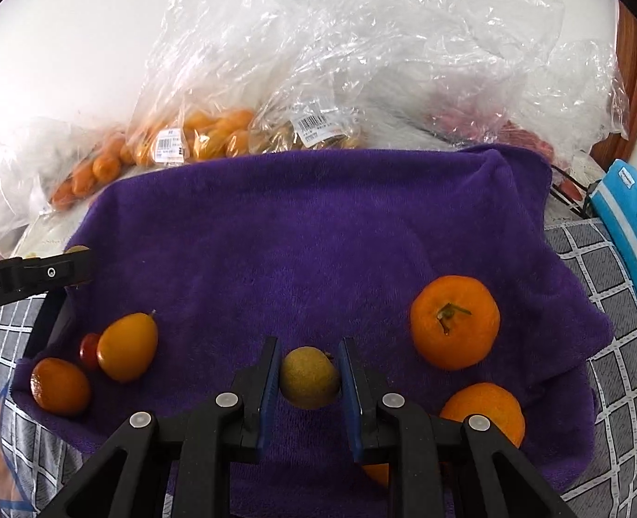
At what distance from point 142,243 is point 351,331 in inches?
6.78

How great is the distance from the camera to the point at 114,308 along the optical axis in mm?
160

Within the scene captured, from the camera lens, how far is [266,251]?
17.8 centimetres

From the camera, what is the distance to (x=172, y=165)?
25.5 cm

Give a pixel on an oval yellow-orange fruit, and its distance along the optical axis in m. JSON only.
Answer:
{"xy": [127, 347], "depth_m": 0.117}

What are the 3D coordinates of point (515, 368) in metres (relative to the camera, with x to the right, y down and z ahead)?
(0.101, 0.054, 0.111)

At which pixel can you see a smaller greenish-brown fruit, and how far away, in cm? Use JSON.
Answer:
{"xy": [308, 376], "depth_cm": 9.8}

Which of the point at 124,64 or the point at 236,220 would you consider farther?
the point at 124,64

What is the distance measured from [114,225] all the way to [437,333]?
245mm

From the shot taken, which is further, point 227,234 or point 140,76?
point 140,76

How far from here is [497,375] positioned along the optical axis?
0.113 meters

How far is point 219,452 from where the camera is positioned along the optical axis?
0.054 metres

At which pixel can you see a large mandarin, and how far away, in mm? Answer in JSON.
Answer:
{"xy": [455, 321], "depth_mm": 102}

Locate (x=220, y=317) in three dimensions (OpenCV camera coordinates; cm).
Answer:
(-5.4, 3.3, 15.1)

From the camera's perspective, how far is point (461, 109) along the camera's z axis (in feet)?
0.609

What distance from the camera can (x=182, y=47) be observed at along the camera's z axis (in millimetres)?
203

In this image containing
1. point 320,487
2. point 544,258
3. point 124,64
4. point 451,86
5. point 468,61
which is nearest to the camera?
point 320,487

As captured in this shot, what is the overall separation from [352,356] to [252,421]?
0.045m

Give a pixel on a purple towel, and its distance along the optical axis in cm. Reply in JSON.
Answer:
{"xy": [304, 235], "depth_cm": 18.3}

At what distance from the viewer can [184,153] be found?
0.243 meters

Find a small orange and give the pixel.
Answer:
(60, 386)

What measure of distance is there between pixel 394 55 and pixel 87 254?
24.3cm
